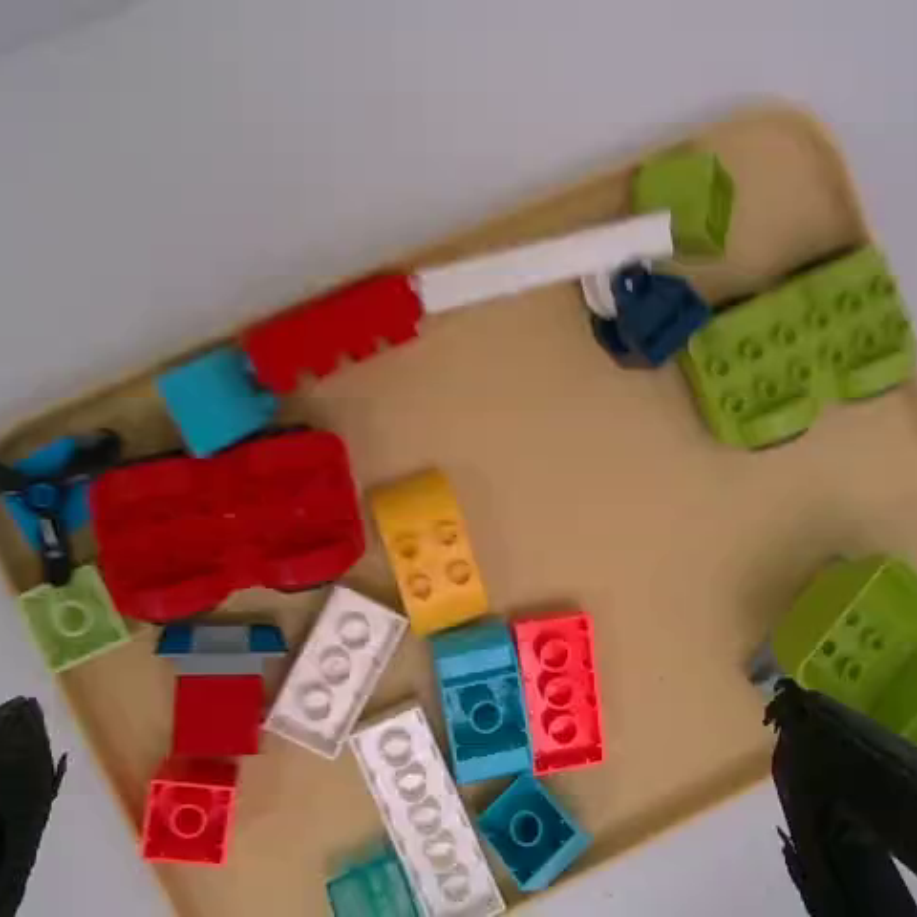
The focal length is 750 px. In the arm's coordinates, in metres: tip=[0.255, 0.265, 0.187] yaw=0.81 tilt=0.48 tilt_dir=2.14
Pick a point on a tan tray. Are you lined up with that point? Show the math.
Tan tray: at (700, 757)
Going straight down, the gripper lands at: (353, 563)
Gap right in the image ~ 0.154 m
Gap up in the image ~ -0.092 m
Image right, in the arm's axes = (cos(yaw), sin(yaw)) = (cos(0.81), sin(0.81)) = (0.689, 0.724)
Image up, in the arm's axes = (-sin(yaw), cos(yaw)) = (-0.724, 0.689)
Move = gap right * image right + gap up * image up = 0.154 * (0.689, 0.724) + (-0.092) * (-0.724, 0.689) = (0.173, 0.048) m
Goal = tip + move = (0.255, 0.265) + (0.173, 0.048) = (0.428, 0.313) m
Length of the move = sqrt(0.173**2 + 0.048**2) = 0.180 m
Lined up (within 0.02 m)? 0.180 >= 0.02, so no
